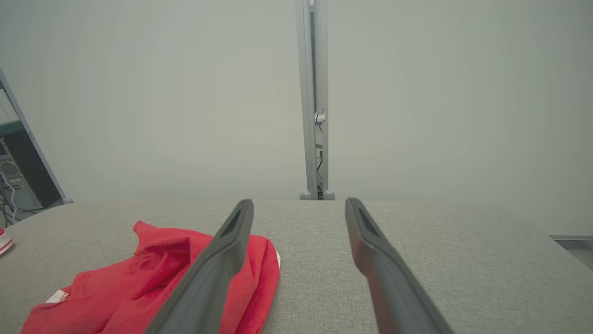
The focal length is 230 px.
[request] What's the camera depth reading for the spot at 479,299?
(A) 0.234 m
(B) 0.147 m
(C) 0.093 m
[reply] A
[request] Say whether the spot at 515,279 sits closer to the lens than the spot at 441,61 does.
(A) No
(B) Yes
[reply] B
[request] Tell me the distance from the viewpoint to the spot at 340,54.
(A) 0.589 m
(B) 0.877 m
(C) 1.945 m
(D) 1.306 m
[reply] A
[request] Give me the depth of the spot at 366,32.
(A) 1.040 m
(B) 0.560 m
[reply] B
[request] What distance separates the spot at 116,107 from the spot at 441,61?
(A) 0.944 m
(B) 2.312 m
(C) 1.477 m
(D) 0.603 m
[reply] A
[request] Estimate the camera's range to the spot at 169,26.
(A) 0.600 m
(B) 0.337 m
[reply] A
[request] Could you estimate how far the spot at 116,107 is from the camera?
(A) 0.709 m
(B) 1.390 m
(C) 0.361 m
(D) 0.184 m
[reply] A
